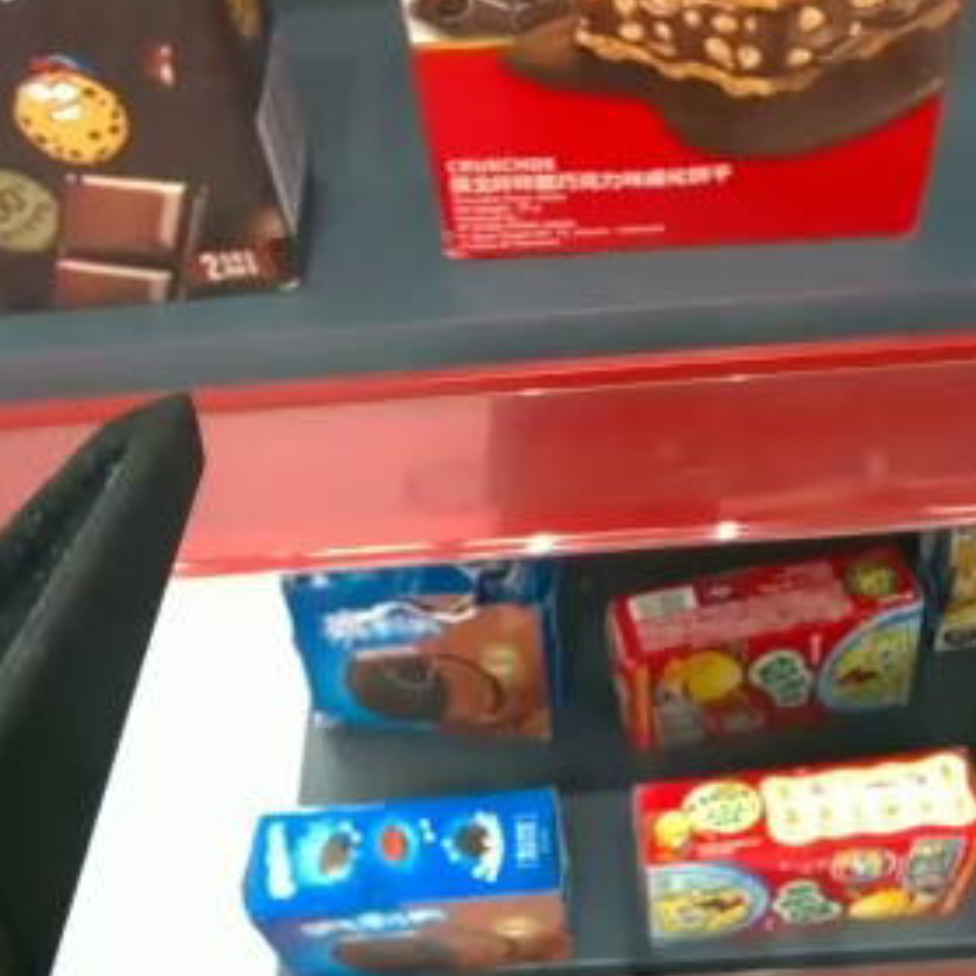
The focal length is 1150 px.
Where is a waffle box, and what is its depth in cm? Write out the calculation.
Location: (680, 22)
Endpoints: (418, 62), (949, 62)
Size in the image = 949 - 418 = 531 px
Physical size: about 8.4 cm
Depth = focal length * physical size / size in the image = 1150 * 8.4 / 531 = 18.2 cm
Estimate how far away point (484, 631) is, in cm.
50.5
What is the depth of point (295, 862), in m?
0.437
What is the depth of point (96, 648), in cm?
9.9
